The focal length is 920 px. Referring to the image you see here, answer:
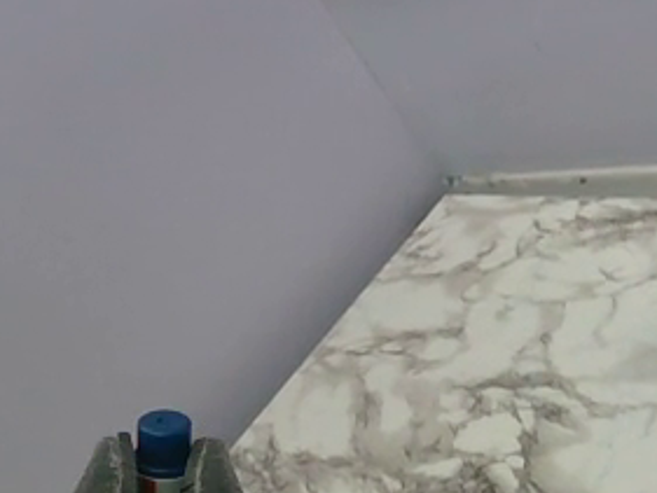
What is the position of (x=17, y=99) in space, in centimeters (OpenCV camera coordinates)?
(-26.9, -12.8, 78.2)

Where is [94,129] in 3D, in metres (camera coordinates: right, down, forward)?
(-0.211, -0.105, 0.822)

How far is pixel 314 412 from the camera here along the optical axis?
0.829m

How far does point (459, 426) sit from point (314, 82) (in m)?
0.405

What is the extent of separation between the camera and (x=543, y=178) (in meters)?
0.918

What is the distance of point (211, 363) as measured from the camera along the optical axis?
896 mm

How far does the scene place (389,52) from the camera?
0.945m

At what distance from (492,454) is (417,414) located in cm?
9.5

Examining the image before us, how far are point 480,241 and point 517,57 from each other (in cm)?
16.8

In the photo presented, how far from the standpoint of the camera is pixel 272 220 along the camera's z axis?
929 millimetres

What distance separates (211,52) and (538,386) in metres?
0.437

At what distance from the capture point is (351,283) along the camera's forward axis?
38.79 inches

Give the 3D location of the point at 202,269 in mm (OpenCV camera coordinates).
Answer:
(-124, 23, 888)

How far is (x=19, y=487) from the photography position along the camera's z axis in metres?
0.792

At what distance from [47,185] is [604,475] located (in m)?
0.511

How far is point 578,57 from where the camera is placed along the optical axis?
79.4 centimetres

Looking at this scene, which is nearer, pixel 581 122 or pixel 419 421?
pixel 419 421

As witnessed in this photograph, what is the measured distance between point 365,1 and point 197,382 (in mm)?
399

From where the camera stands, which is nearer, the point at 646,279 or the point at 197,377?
the point at 646,279

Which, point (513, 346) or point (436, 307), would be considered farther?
point (436, 307)

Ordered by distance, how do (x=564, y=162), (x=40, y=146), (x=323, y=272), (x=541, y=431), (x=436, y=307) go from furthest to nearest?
(x=323, y=272), (x=564, y=162), (x=436, y=307), (x=40, y=146), (x=541, y=431)

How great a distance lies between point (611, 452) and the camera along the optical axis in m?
0.607

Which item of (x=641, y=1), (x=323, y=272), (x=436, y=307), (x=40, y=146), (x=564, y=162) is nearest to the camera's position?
(x=641, y=1)
